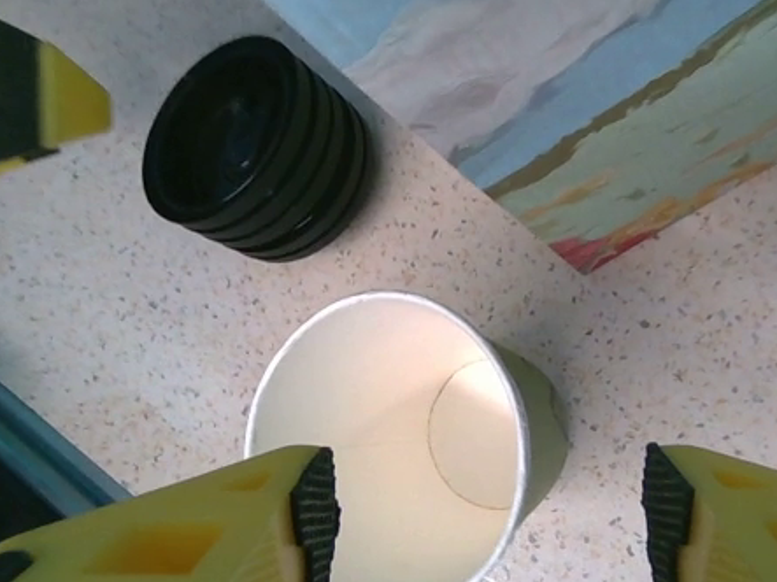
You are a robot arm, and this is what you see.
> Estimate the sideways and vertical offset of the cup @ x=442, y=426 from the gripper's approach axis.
left 1.7 cm, down 14.0 cm
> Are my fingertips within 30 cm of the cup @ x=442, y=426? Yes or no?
yes
